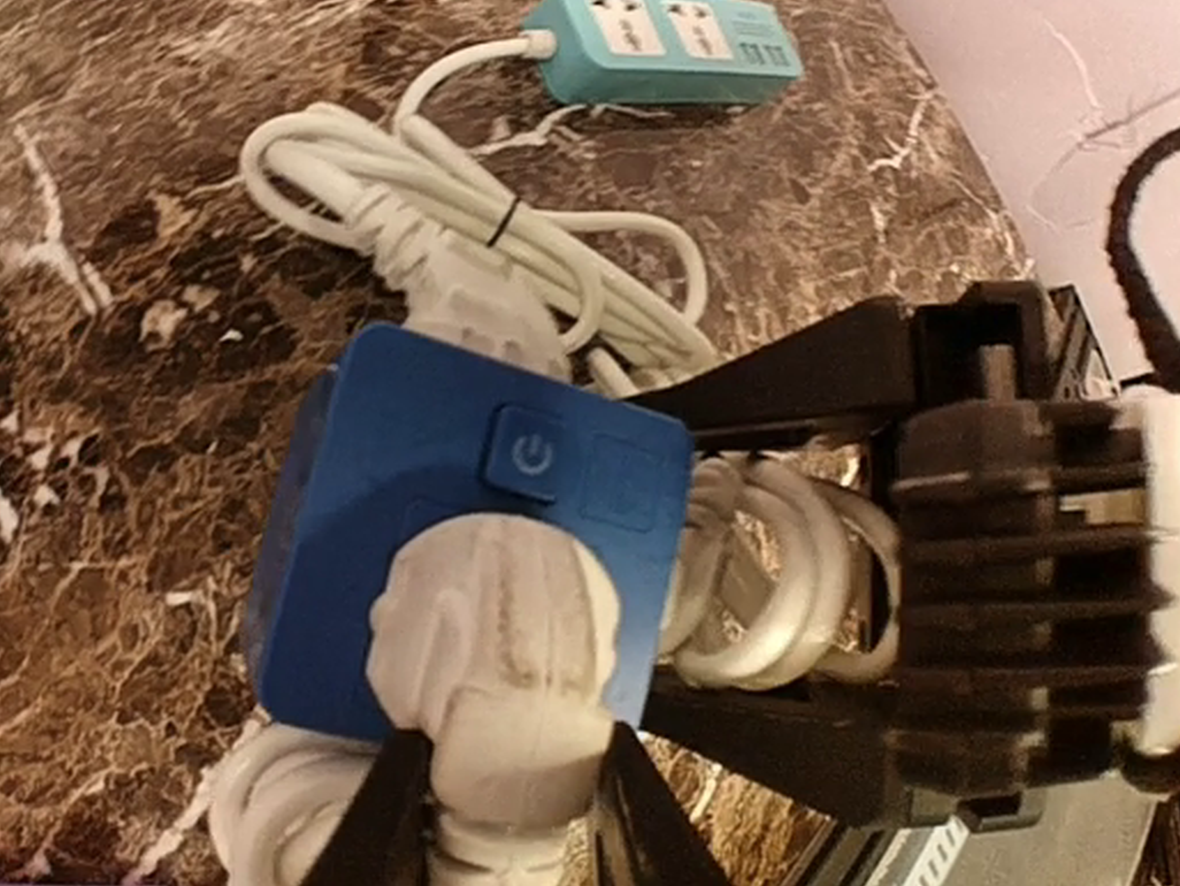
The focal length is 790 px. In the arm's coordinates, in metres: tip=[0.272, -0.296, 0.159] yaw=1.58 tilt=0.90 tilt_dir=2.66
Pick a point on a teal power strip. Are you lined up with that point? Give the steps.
Teal power strip: at (636, 44)
Spot straight below the gripper: (509, 759)
Error right in the picture ≈ 0.130 m
Error up in the picture ≈ 0.247 m
Picture right, in the arm's axes = (cos(yaw), sin(yaw)) = (cos(1.58), sin(1.58)) = (-0.009, 1.000)
Picture up, in the arm's axes = (-sin(yaw), cos(yaw)) = (-1.000, -0.009)
Move = error right × picture right + error up × picture up = 0.130 × (-0.009, 1.000) + 0.247 × (-1.000, -0.009) = (-0.248, 0.128) m
New position = tip + move = (0.272, -0.296) + (-0.248, 0.128) = (0.024, -0.168) m
Distance to move = √((-0.248)² + 0.128²) = 0.279 m
Lined up (within 0.02 m)? 0.279 ≥ 0.02, so no
